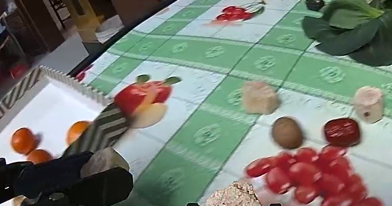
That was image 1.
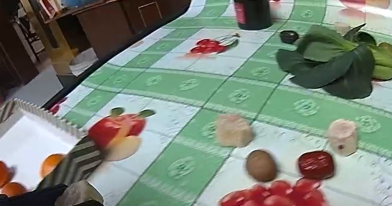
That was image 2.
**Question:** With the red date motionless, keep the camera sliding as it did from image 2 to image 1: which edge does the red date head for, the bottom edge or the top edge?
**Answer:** the top edge

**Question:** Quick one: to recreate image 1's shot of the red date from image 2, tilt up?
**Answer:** no

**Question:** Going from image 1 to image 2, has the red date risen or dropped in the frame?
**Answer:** dropped

